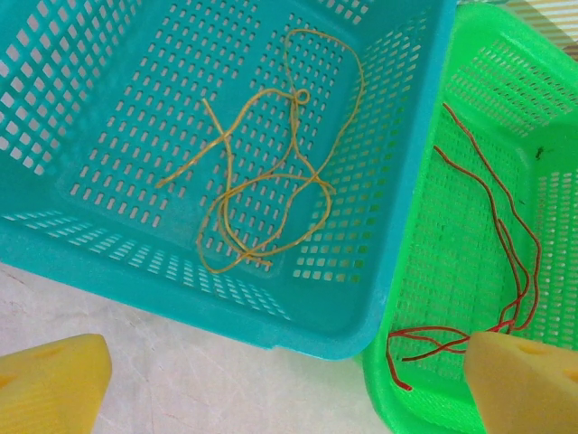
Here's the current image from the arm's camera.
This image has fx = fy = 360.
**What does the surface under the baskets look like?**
Pale, whitish-grey surface

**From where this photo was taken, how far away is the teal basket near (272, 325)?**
Around 19.3 centimeters

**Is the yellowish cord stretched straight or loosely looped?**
Loosely looped

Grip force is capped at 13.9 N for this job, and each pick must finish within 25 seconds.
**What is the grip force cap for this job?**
The grip force is capped at 13.9 N.

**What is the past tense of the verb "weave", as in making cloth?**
Wove

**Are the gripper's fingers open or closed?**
Open

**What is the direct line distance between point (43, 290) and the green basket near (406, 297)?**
Around 30.7 centimeters

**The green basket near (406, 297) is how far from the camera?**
Around 34.6 centimeters

